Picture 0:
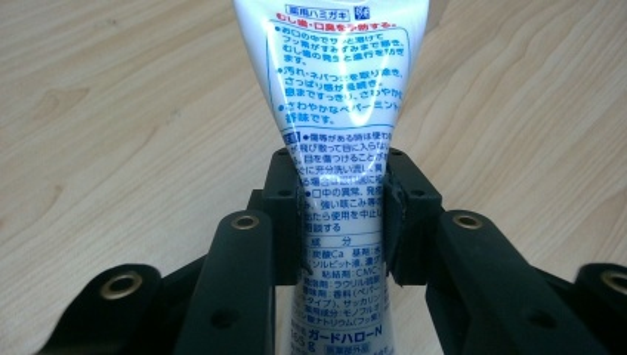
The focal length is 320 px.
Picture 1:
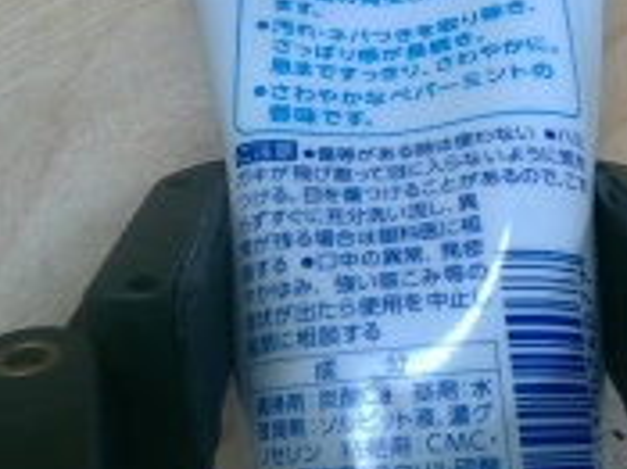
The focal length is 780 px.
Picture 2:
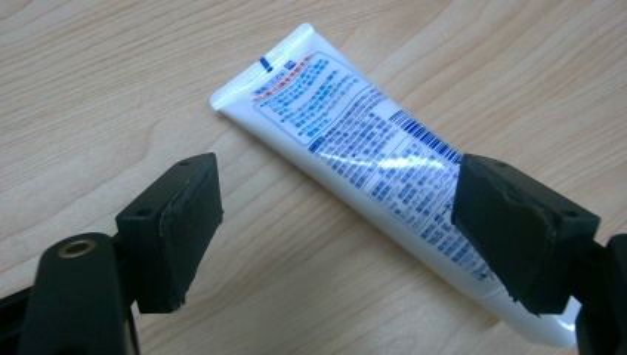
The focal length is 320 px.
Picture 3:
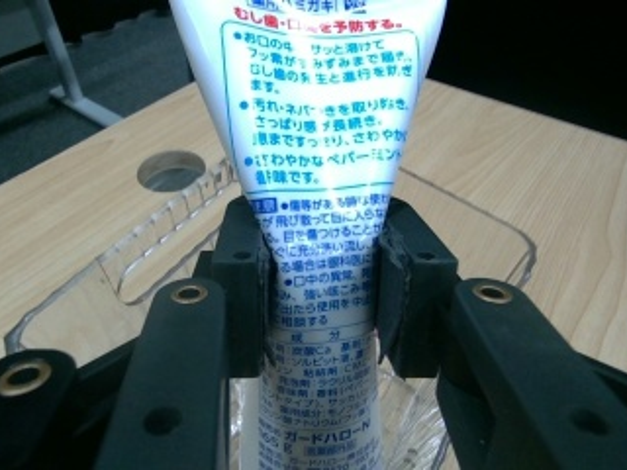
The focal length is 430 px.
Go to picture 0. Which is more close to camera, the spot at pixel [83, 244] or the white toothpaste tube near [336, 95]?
the white toothpaste tube near [336, 95]
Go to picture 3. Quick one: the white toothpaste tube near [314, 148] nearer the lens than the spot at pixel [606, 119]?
yep
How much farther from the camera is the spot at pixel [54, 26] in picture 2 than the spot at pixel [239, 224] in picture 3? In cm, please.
5.8 cm
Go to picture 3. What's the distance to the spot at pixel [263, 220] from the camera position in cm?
9.0 cm
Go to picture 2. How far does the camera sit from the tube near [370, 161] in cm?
11.9 cm
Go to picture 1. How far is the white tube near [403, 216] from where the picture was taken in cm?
8.6 cm
